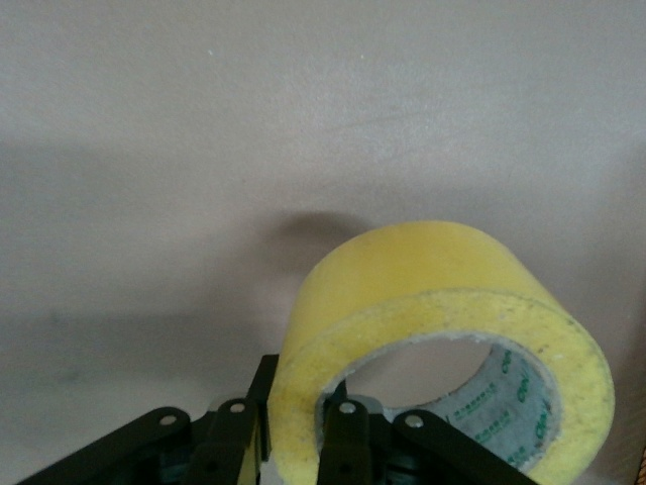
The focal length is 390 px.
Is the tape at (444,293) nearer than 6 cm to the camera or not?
No
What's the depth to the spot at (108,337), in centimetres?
18.6 cm
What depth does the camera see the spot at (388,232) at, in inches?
5.7 in
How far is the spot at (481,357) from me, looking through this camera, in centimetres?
24.6 cm
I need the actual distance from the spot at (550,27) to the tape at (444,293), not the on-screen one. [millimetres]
191 mm
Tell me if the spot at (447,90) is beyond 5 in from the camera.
Yes
